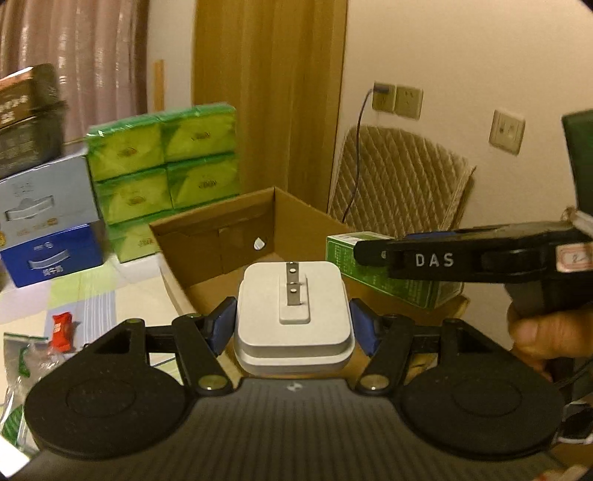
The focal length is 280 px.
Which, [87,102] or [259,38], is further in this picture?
[87,102]

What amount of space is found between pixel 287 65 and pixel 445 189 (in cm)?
55.2

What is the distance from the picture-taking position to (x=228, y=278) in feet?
1.470

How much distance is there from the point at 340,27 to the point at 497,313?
101.7 cm

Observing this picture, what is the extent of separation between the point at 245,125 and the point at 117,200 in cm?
42.7

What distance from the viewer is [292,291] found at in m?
0.142

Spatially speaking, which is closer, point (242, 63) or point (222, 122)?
point (222, 122)

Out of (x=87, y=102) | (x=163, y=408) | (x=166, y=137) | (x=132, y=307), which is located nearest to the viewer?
(x=163, y=408)

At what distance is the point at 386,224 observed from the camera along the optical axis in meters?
0.779

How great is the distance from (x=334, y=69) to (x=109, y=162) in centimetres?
74.3

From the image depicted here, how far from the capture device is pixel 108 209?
0.398m

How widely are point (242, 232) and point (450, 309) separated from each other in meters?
0.324

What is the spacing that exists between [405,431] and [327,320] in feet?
0.289

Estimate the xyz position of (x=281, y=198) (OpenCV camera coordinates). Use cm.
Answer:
(-2.2, -6.1, 44.1)

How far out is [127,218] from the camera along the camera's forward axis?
1.395 feet

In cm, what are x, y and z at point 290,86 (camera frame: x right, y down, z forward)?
(-1.4, -44.5, 73.1)

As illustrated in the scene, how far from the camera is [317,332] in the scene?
0.411 feet

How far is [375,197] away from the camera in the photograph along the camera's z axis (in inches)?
31.19

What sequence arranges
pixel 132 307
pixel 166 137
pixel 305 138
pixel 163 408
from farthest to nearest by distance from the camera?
1. pixel 305 138
2. pixel 166 137
3. pixel 132 307
4. pixel 163 408

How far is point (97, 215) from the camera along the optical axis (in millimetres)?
401

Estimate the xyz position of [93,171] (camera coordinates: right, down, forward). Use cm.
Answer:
(-32.9, -10.7, 35.4)

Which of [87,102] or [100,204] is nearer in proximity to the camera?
[100,204]

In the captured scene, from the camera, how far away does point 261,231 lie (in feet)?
1.542
